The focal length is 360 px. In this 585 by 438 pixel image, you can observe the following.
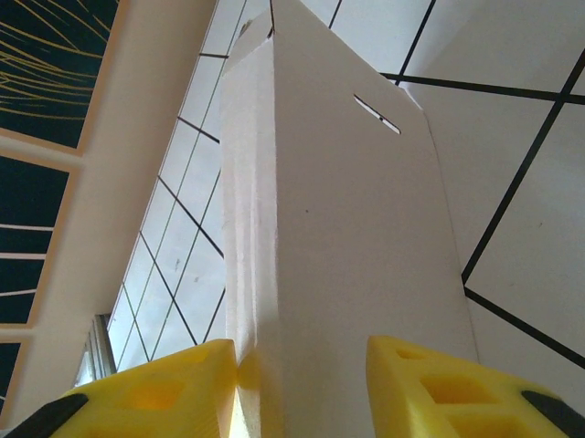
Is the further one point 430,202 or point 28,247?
point 28,247

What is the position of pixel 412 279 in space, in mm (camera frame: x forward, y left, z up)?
(146, -49, -23)

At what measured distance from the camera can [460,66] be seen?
206 mm

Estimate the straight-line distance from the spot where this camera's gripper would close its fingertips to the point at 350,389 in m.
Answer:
0.02

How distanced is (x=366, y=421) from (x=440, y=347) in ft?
0.20

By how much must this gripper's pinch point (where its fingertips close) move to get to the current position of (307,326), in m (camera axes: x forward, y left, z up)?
(0.003, -0.002, 0.007)

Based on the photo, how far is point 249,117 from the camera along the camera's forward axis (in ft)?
0.37

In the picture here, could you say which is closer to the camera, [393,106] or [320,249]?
[320,249]

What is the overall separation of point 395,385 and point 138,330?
53.5cm

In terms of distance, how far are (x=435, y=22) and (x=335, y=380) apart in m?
0.23

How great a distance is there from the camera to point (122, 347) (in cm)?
57.1

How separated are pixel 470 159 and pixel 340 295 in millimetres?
128

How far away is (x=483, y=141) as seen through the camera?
0.615ft

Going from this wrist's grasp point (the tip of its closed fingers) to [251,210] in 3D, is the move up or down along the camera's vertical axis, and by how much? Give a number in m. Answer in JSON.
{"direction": "up", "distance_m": 0.038}

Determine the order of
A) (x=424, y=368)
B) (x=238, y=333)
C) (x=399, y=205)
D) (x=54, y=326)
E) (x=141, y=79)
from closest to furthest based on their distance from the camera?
(x=424, y=368)
(x=238, y=333)
(x=399, y=205)
(x=141, y=79)
(x=54, y=326)

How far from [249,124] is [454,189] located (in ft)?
0.43

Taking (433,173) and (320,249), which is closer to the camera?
(320,249)

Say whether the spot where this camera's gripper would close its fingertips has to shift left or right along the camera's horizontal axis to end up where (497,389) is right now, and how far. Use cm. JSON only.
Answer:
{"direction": "right", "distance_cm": 3.4}

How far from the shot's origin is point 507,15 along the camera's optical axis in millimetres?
190

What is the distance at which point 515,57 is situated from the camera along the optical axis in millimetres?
183

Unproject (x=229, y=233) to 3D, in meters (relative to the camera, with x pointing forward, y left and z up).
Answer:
(0.109, 0.019, -0.003)

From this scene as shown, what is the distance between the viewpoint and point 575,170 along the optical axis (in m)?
0.15

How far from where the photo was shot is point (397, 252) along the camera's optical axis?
142mm

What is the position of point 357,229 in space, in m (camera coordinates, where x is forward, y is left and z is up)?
(0.126, -0.023, -0.002)

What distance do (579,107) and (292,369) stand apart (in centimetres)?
16.8

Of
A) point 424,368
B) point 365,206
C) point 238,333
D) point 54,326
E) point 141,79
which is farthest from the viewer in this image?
point 54,326

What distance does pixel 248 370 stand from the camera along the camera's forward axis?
90 millimetres
